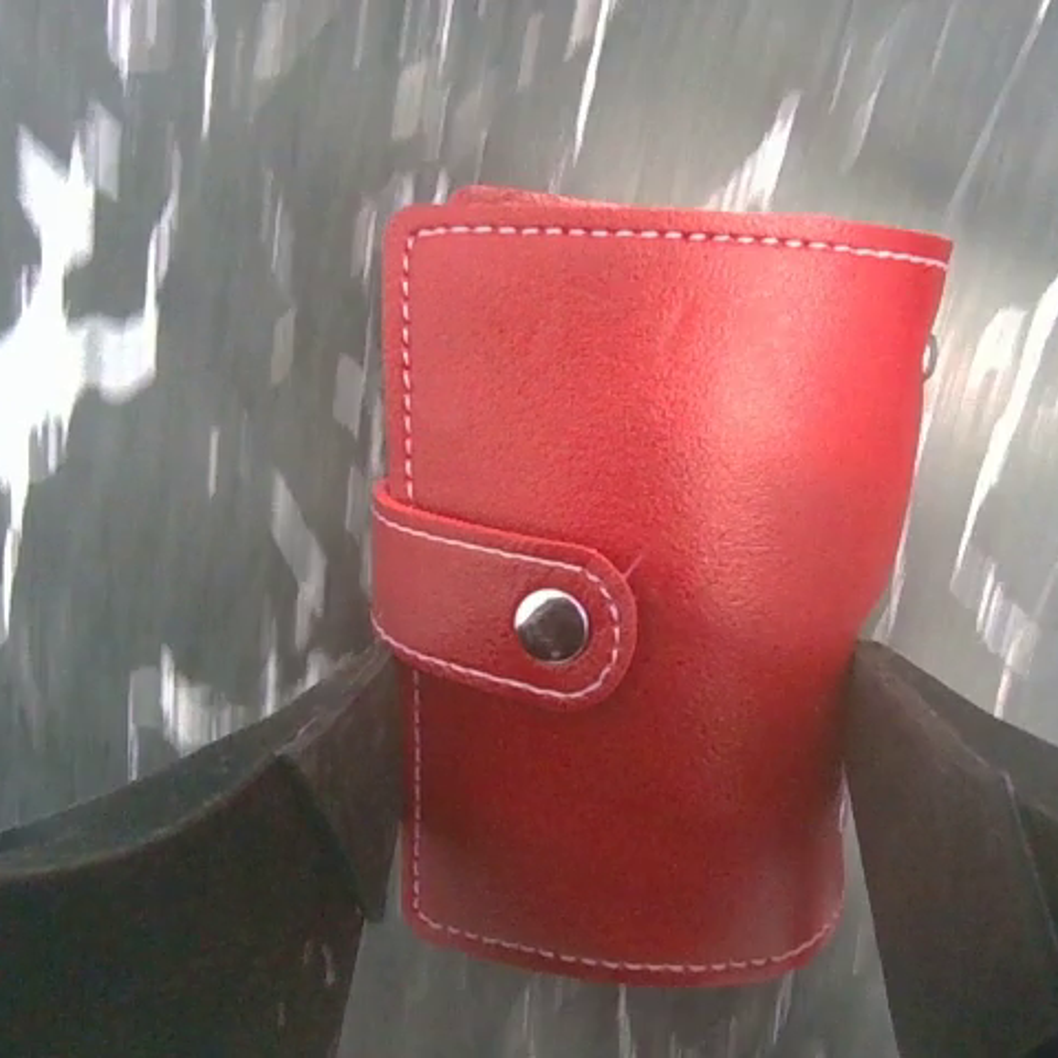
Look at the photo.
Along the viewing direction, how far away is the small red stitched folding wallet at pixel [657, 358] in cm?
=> ~10.9 centimetres
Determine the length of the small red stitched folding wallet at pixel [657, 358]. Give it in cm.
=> ~10.1 centimetres
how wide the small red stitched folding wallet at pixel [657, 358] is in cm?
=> ~6.6 centimetres
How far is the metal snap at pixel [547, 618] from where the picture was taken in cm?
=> ~11.5 centimetres
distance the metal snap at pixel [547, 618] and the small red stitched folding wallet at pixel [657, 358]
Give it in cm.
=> ~3.3 centimetres
